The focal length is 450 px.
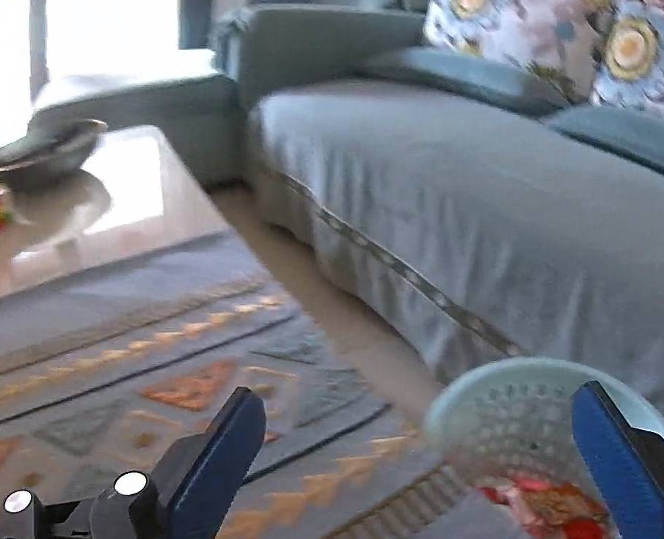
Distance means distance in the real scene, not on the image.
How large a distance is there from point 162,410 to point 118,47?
2.602 metres

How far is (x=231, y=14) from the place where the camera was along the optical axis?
1304 mm

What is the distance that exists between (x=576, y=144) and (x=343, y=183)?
1.602 ft

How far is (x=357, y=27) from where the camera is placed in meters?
1.314

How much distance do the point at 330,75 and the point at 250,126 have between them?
0.980 feet

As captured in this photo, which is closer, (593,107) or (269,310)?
(269,310)

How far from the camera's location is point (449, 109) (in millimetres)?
955

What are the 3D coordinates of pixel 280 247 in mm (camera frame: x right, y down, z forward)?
(-148, -62, 1261)

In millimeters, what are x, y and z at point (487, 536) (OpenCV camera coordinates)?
(86, 162, 220)

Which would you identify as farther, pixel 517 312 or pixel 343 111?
pixel 343 111

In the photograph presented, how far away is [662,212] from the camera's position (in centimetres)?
53.8

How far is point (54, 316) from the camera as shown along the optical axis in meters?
0.387

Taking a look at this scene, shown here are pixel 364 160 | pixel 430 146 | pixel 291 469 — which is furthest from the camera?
pixel 364 160

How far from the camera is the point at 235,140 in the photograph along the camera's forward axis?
146.5cm

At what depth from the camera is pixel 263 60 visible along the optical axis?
124.1cm

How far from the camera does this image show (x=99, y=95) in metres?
1.189

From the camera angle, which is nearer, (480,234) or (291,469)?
(291,469)

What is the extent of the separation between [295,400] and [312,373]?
30 millimetres

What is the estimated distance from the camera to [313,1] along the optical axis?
2.208 meters

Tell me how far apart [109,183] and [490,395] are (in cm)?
65.2

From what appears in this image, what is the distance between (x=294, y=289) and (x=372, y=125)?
0.443 meters

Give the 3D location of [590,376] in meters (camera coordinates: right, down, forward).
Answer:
(0.277, 0.119, 0.414)

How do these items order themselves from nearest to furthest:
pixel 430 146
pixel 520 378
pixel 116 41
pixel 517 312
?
pixel 520 378 → pixel 517 312 → pixel 430 146 → pixel 116 41
